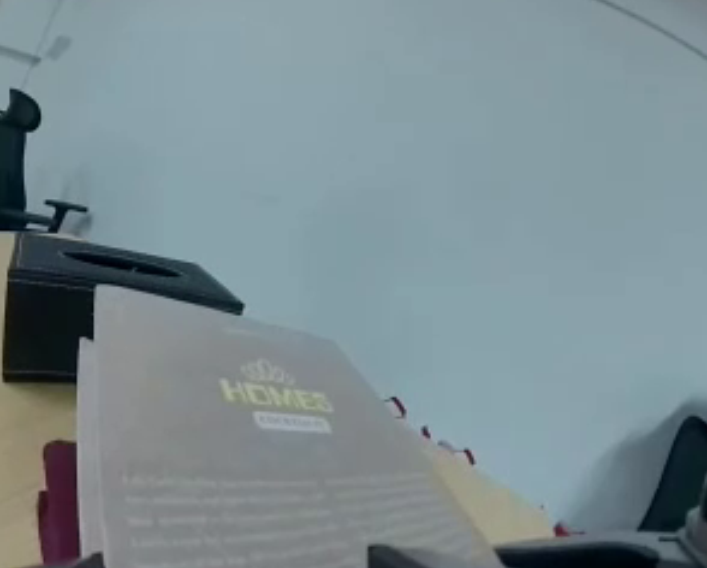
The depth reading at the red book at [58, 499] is 0.3ft.
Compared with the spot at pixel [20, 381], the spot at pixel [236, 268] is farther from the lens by 4.2ft.
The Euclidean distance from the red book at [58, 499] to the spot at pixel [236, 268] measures 4.7ft.
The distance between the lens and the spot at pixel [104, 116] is 5.3ft.
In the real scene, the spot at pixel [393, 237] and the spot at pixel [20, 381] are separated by 4.0ft, point to point.
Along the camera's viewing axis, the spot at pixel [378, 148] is 4.4ft out.
